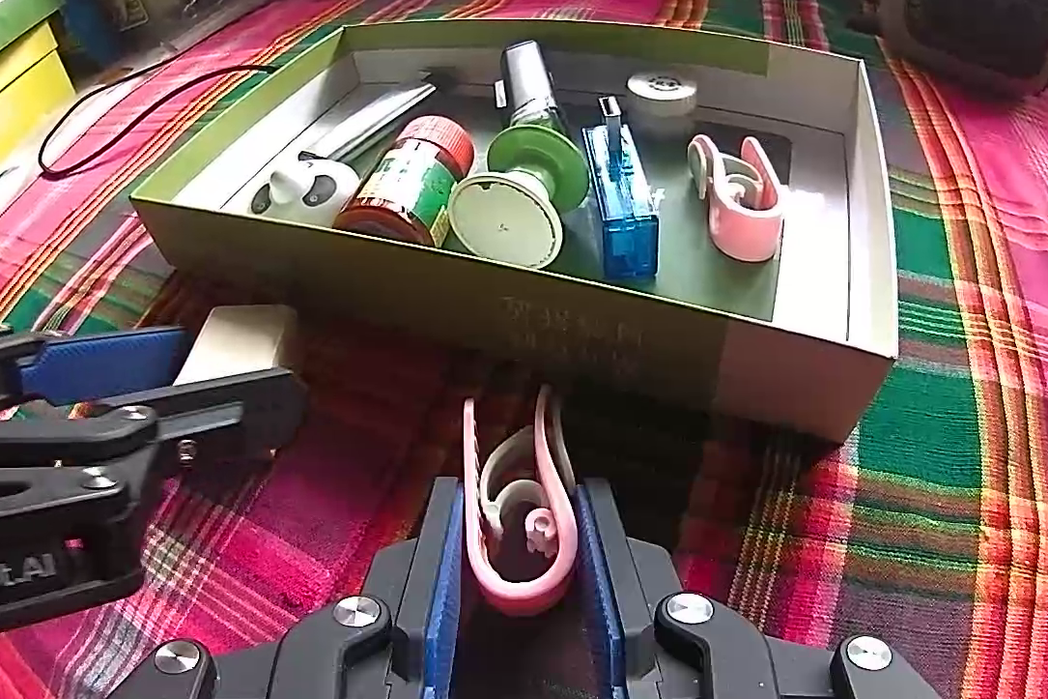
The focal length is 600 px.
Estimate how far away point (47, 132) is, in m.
0.381
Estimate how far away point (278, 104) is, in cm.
23.8
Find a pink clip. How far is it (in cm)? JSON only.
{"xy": [552, 520], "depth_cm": 11.0}
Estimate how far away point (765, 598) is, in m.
0.109
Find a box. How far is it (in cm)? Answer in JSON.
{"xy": [799, 350], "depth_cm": 11.1}
